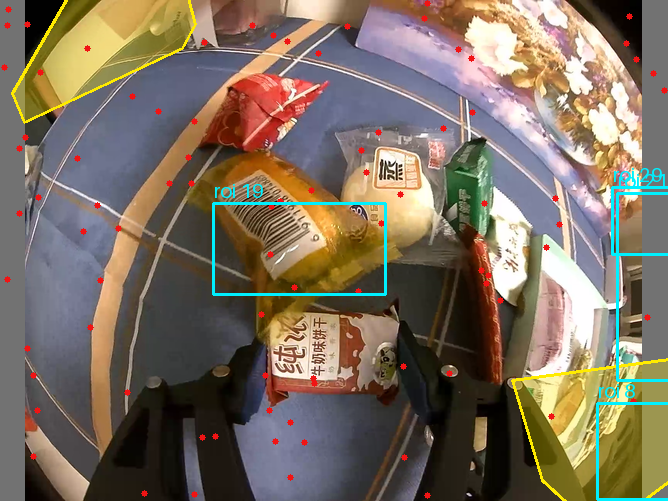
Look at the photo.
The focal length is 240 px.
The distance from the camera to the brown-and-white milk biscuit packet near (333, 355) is 4.0 inches.
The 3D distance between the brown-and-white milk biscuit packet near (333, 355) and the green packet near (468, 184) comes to 4.6 inches.
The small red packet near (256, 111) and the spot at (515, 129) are 12.9 inches apart.
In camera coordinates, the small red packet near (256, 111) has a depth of 4.3 inches.
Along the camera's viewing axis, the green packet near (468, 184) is 4.5 inches out.
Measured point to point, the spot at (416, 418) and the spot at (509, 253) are 5.7 inches apart.
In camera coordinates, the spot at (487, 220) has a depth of 5.9 inches.
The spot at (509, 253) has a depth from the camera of 5.9 inches.
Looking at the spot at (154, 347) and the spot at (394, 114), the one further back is the spot at (394, 114).
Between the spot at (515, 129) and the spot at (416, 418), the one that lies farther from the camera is the spot at (515, 129).
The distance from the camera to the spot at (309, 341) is 4.0 inches.
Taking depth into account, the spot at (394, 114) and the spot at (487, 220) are 4.9 inches apart.
